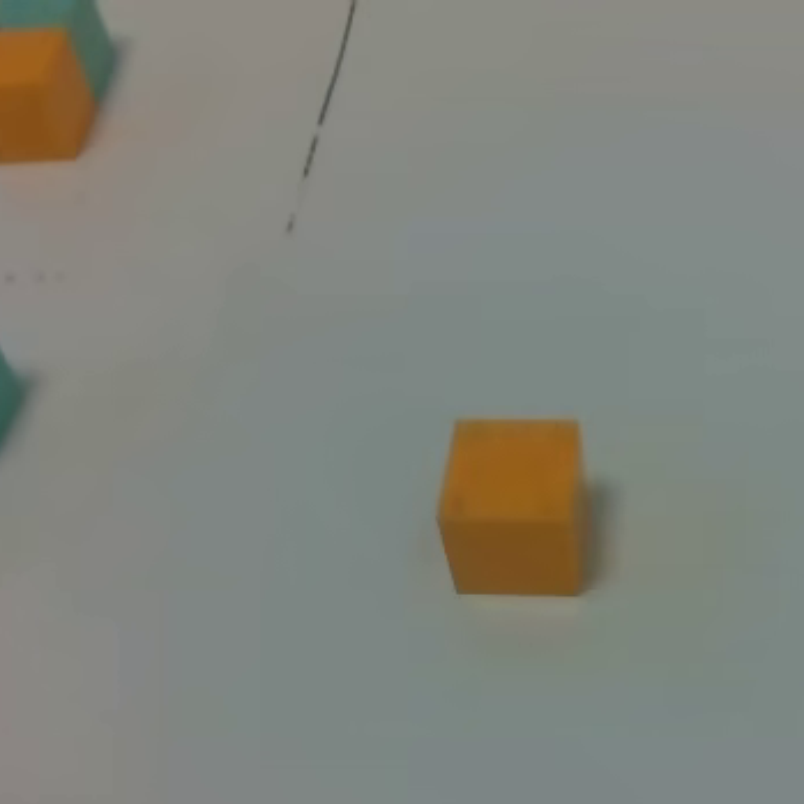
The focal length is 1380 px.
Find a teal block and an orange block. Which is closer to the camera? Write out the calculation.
Teal block: pixel (102, 51), depth ≈ 63.3 cm
Orange block: pixel (512, 507), depth ≈ 41.0 cm
Depths: 41.0 < 63.3
Closer to the camera: orange block
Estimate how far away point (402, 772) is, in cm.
40.3
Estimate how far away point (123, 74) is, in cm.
65.1
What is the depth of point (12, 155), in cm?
60.5
